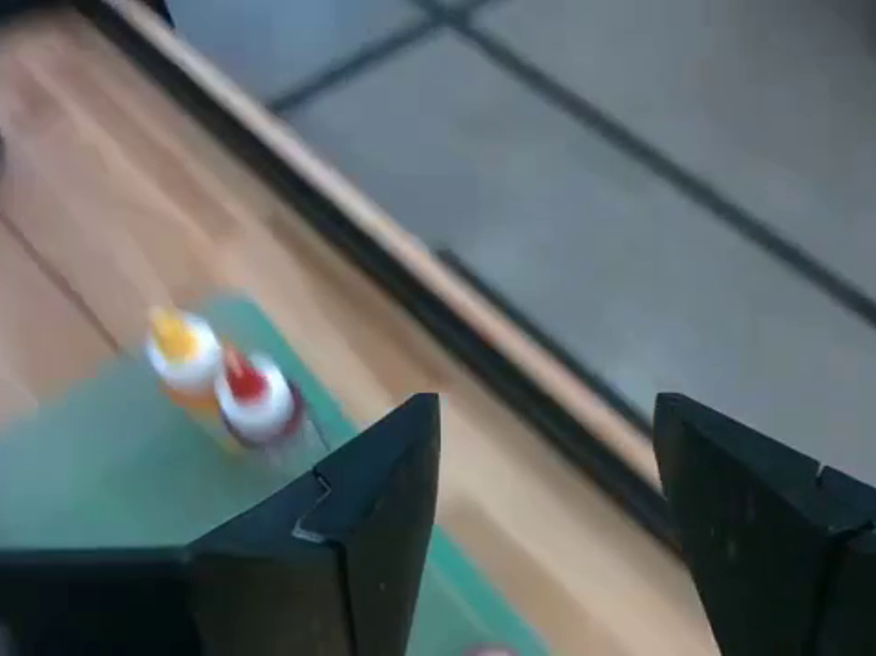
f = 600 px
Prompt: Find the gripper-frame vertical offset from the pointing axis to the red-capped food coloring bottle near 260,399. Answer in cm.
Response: down: 5.6 cm

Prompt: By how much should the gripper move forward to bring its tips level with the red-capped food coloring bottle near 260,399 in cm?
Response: about 11.8 cm

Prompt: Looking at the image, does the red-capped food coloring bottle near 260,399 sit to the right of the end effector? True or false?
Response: false

